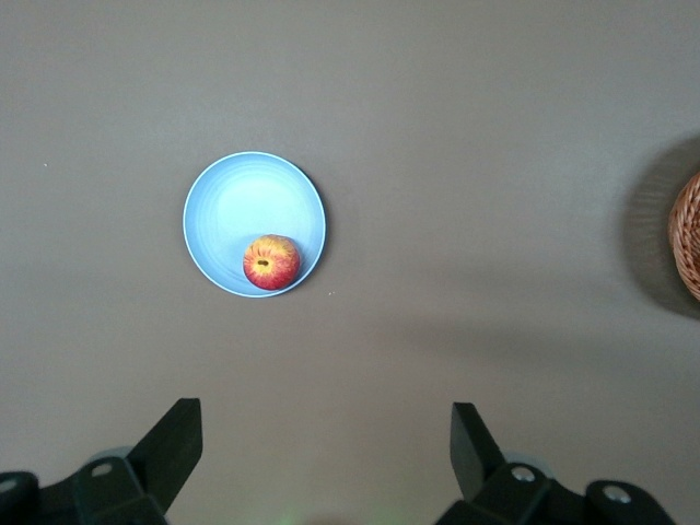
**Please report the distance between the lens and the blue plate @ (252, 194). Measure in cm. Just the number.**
59.2

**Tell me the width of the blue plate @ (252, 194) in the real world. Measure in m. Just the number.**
0.197

